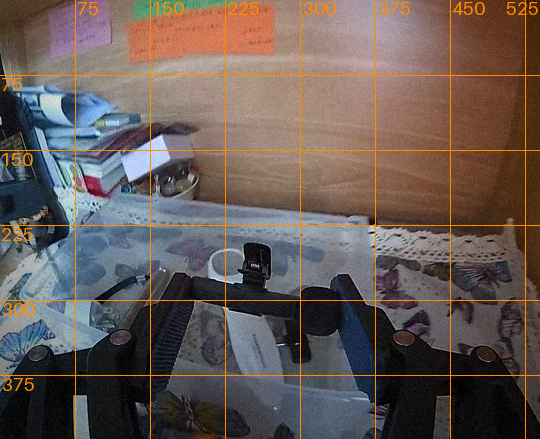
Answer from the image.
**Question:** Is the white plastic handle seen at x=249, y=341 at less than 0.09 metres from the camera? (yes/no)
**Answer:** no

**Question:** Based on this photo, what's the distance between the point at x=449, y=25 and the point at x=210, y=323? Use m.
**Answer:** 0.401

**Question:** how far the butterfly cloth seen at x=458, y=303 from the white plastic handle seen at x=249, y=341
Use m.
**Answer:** 0.212

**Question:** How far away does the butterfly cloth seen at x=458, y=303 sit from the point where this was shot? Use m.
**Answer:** 0.246

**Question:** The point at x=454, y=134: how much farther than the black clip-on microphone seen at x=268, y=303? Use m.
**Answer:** 0.197

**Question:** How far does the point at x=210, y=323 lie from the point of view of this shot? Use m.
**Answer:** 0.242

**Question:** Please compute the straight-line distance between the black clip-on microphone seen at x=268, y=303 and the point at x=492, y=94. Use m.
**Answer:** 0.361

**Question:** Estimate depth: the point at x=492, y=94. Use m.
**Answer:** 0.257

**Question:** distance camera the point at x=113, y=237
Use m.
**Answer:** 0.326

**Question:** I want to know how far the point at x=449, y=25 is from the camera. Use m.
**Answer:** 0.230

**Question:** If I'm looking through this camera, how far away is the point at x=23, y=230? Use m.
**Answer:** 0.291

